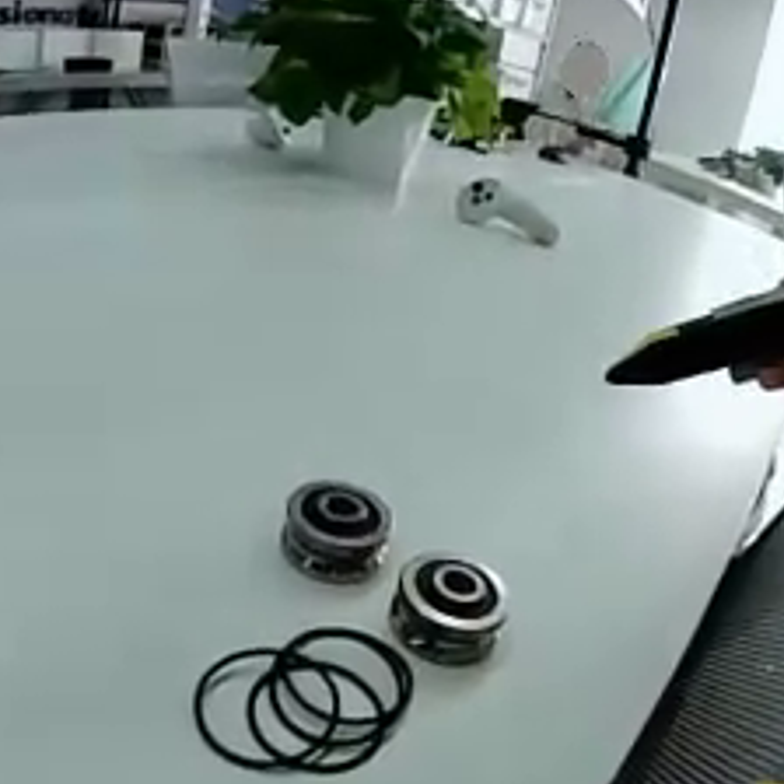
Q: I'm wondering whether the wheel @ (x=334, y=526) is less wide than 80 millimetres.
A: Yes.
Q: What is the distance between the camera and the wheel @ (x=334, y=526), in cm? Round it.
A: 28
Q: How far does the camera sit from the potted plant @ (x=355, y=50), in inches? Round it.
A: 32
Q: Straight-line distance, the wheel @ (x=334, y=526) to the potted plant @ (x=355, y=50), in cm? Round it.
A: 75
